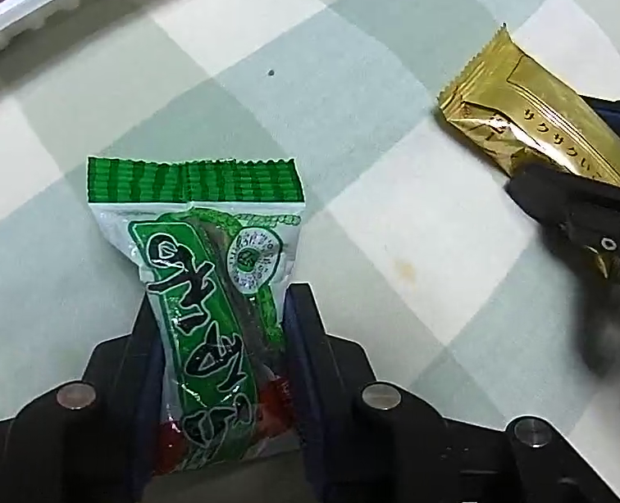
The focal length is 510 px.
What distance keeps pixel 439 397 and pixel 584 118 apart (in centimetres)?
10.6

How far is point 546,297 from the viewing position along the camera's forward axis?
158 millimetres

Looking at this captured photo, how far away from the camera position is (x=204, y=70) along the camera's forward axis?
0.155 metres

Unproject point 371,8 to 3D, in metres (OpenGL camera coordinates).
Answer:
(0.026, 0.091, -0.178)

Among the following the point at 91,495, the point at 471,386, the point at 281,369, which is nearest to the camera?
the point at 91,495

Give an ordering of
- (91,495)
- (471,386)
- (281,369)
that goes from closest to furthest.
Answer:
1. (91,495)
2. (281,369)
3. (471,386)

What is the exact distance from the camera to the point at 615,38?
208 mm

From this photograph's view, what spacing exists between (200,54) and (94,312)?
90mm

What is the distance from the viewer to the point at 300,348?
9.7 centimetres

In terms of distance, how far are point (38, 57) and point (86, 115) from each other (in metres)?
0.031

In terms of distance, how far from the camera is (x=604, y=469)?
0.476 feet

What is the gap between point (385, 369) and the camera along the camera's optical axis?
0.459 ft

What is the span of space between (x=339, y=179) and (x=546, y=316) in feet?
0.273

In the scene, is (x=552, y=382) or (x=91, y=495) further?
(x=552, y=382)

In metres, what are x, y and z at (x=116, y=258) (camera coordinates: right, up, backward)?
(-0.052, -0.003, -0.132)

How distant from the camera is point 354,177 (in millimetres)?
155

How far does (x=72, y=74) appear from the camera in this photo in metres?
0.145

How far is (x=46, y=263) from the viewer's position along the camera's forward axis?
0.418 feet

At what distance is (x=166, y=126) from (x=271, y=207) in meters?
0.054

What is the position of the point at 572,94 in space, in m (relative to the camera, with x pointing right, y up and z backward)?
(0.097, 0.052, -0.160)

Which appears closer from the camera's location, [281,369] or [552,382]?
[281,369]

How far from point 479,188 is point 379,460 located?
11.5 cm

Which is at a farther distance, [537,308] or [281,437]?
[537,308]
